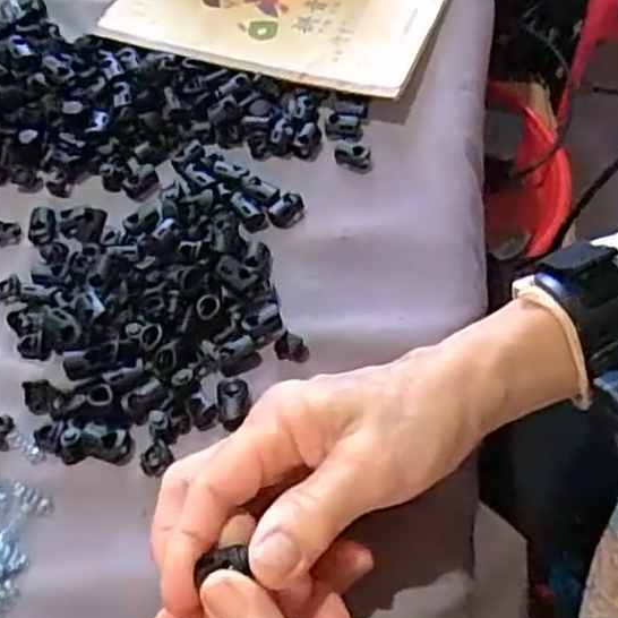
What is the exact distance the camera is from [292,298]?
1.225 feet

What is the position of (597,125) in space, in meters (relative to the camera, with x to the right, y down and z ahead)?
(0.446, -0.289, 1.135)

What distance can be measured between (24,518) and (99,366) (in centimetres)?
7.1

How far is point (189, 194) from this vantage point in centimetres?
40.5

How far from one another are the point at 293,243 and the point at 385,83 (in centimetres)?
12.4

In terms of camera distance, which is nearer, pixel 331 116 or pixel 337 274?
pixel 337 274

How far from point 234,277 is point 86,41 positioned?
20.8 cm

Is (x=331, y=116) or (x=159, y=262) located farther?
(x=331, y=116)

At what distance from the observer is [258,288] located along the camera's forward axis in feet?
1.224

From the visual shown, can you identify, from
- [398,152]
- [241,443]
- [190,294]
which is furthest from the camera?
[398,152]

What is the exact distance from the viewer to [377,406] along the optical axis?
27.2 centimetres

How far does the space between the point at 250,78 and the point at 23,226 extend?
0.519 ft

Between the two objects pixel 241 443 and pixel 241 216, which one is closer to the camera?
pixel 241 443

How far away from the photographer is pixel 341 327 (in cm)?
36.2

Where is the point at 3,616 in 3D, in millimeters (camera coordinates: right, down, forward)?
(-120, 119, 305)

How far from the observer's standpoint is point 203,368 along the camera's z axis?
353mm

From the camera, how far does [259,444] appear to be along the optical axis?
0.895 feet

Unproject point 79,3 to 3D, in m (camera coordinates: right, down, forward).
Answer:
(-0.161, -0.215, 0.501)

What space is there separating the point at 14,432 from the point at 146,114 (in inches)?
7.69

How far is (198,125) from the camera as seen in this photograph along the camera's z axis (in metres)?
0.430

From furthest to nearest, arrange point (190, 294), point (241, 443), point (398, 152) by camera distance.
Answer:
point (398, 152) > point (190, 294) > point (241, 443)

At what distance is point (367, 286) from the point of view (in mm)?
382

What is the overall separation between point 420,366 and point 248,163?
0.182 meters
